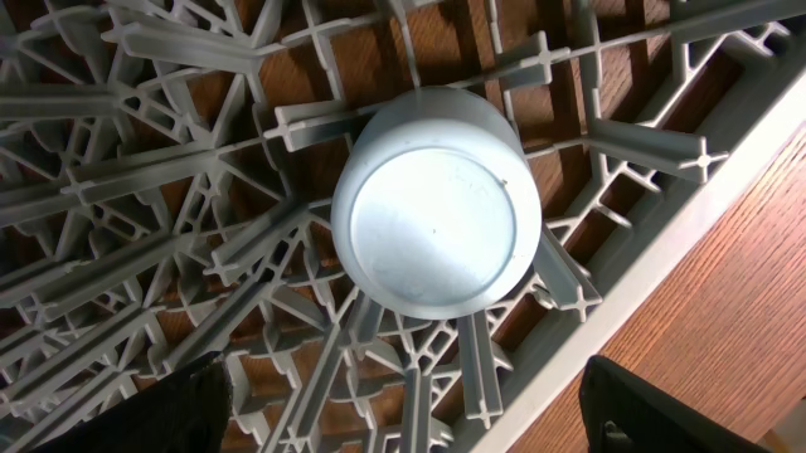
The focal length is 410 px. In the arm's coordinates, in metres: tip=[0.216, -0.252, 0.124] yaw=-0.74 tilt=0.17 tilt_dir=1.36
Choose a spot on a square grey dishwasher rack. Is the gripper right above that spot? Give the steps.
Square grey dishwasher rack: pixel (149, 257)
Going straight down, the gripper lands at: (407, 315)
Gap right in the picture ≈ -0.136 m
Gap up in the picture ≈ -0.013 m (measured in the arm's xy plane; from this camera angle, the point appears above the landing spot)
Picture right, in the arm's axes = (cos(yaw), sin(yaw)) = (cos(-0.74), sin(-0.74)) = (0.738, -0.674)
Picture up, in the arm's axes = (-sin(yaw), cos(yaw)) = (0.674, 0.738)
Move = gap right × picture right + gap up × picture up = -0.136 × (0.738, -0.674) + (-0.013) × (0.674, 0.738) = (-0.109, 0.082) m
Target = tip + move = (0.216, -0.252) + (-0.109, 0.082) = (0.107, -0.170) m
Distance to move = √((-0.109)² + 0.082²) = 0.136 m
Lined up (within 0.02 m)? 0.136 ≥ 0.02, so no
